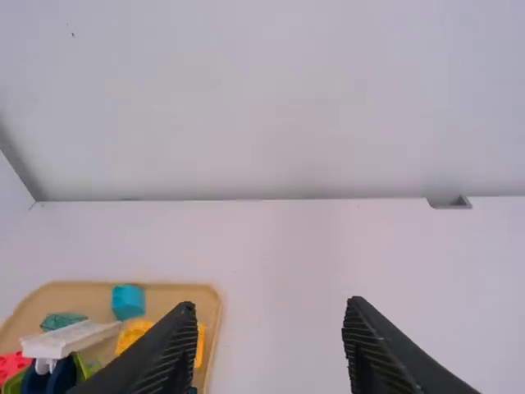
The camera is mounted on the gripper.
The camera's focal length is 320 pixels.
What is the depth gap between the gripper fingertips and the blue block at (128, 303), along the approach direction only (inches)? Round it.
about 9 inches
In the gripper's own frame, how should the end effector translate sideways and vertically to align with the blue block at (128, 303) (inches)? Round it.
left 7 inches, down 8 inches
